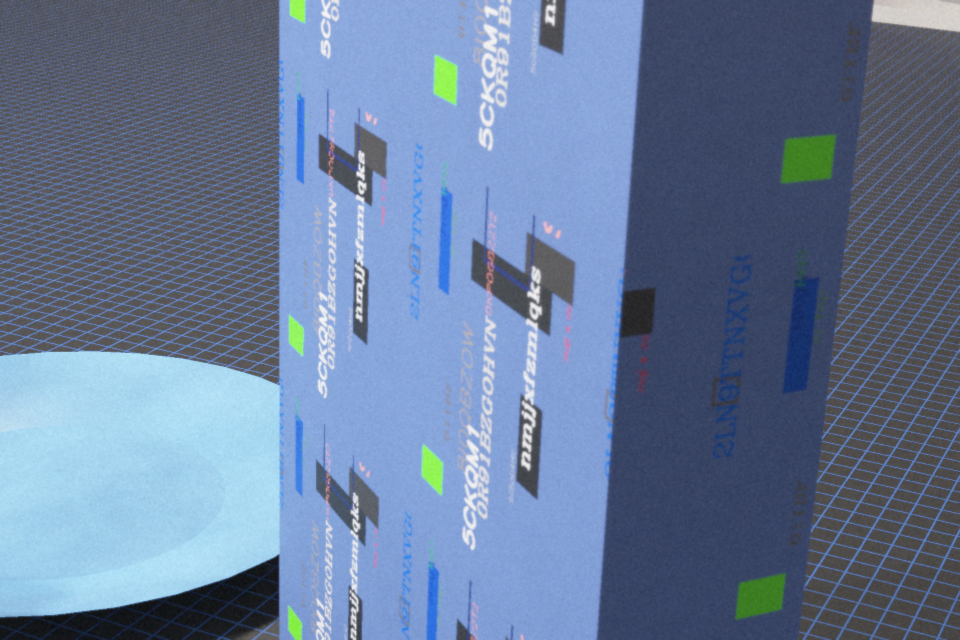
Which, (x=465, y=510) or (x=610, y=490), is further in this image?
(x=465, y=510)

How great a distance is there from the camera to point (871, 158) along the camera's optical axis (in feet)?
4.095

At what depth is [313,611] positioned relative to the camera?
1.775 ft

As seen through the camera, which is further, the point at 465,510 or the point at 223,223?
the point at 223,223

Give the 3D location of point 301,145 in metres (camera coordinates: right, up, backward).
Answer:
(-0.051, 0.050, -0.501)

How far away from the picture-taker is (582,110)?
34.8 cm

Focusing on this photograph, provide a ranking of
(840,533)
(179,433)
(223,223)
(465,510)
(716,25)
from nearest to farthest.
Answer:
(716,25)
(465,510)
(840,533)
(179,433)
(223,223)

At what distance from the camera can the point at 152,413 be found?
0.758m

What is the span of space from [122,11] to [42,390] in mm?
951

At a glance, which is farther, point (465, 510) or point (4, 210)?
point (4, 210)

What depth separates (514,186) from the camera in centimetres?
38.0

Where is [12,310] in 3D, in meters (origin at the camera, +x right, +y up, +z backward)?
(-0.239, 0.005, -0.891)

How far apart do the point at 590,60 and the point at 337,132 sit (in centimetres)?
14.4

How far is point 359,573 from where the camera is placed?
49.9 centimetres

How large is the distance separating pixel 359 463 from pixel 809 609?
22.3cm

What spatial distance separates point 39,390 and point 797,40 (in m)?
0.505

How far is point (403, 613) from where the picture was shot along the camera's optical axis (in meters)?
0.471

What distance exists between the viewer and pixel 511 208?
0.383m

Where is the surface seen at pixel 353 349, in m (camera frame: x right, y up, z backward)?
(-0.035, -0.008, -0.482)

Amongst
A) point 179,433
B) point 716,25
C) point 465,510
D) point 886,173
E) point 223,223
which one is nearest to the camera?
point 716,25

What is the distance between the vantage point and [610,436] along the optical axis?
0.354m

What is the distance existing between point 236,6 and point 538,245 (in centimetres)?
137.8

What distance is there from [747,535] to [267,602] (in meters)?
0.286
